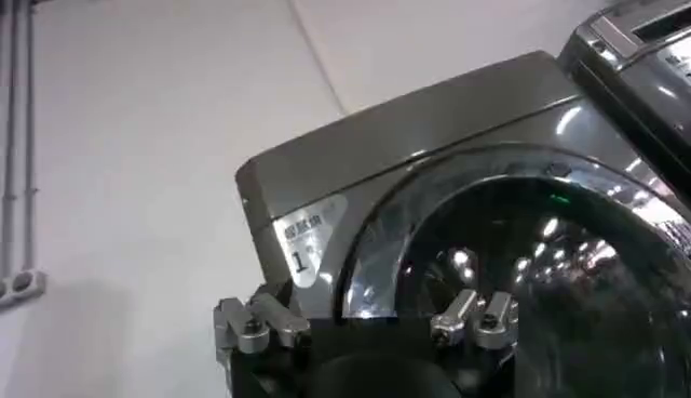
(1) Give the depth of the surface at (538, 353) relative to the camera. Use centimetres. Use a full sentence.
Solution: The camera is separated from the surface at (538, 353) by 52.2 cm.
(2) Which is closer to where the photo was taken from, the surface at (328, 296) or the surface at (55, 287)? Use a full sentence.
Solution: Of the surface at (328, 296) and the surface at (55, 287), the lower depth value goes to the surface at (328, 296).
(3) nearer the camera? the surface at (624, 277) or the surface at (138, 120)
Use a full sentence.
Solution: Of the surface at (624, 277) and the surface at (138, 120), the shallower in depth is the surface at (624, 277).
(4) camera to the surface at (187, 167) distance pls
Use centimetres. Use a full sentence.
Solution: The depth of the surface at (187, 167) is 150.0 cm.
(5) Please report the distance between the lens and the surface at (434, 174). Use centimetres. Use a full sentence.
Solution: Seen from the camera, the surface at (434, 174) lies at a depth of 56.1 cm.
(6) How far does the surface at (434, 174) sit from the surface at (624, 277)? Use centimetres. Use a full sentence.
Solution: The surface at (434, 174) lies at a distance from the surface at (624, 277) of about 32.1 cm.
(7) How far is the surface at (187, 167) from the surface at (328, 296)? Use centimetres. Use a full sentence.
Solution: The distance separating the surface at (187, 167) and the surface at (328, 296) is roughly 120.4 cm.
